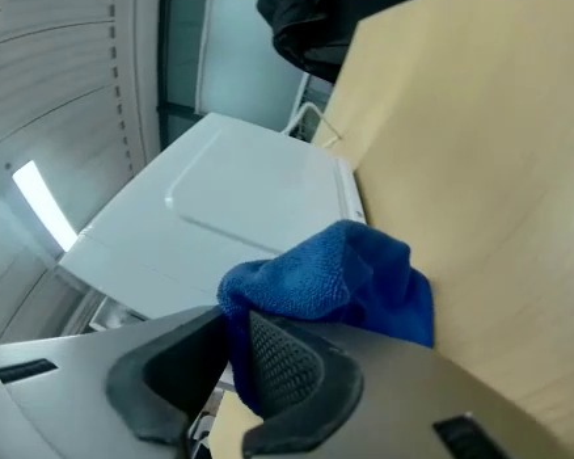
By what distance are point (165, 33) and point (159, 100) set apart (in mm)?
916

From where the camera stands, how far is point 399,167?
210 mm

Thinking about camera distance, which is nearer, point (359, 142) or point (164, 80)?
point (359, 142)

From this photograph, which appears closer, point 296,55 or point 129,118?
point 296,55

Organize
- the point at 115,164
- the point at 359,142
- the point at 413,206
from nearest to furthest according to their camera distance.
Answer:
the point at 413,206
the point at 359,142
the point at 115,164

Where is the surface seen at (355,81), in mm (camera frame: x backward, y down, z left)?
(-397, -336, -179)

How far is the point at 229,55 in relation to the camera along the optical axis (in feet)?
5.509

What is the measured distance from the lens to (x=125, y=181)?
2352mm

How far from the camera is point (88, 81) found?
39.95 inches

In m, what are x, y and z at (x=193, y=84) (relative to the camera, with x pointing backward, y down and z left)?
(-1.949, -1.877, 1.126)

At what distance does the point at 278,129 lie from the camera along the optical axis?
7.693 feet

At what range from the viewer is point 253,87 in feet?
6.427

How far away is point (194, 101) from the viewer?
6.993ft

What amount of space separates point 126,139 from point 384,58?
3144mm

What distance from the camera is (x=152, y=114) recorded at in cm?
202.2

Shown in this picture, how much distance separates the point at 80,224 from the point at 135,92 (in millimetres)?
1871

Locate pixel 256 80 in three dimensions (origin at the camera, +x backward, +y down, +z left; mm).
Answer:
(-1905, -1715, 280)

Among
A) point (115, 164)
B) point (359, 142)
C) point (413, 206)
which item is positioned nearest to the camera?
point (413, 206)

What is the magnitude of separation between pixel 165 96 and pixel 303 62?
2.543m

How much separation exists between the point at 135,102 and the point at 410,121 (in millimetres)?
2824

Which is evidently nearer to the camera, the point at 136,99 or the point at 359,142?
the point at 359,142

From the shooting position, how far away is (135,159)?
7.524 ft

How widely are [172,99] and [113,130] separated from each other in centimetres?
93.9
